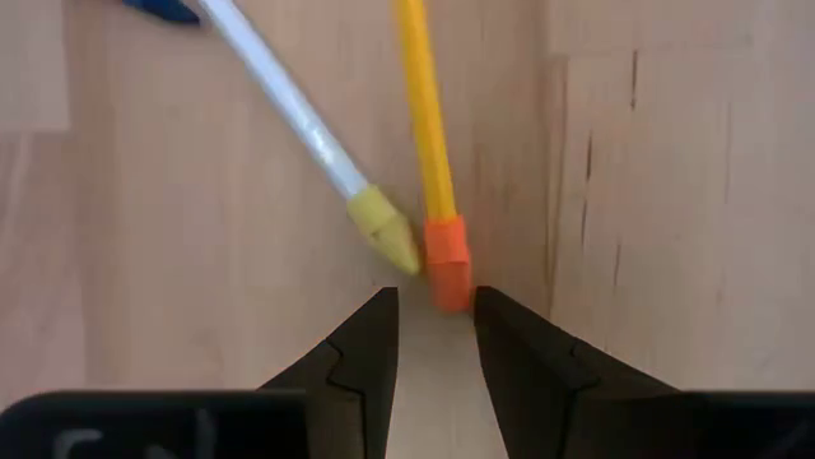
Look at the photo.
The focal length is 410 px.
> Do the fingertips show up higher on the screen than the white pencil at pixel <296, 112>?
No.
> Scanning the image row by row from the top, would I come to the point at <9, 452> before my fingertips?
No.
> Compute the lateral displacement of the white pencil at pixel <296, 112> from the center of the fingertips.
About 4 cm left, I think.
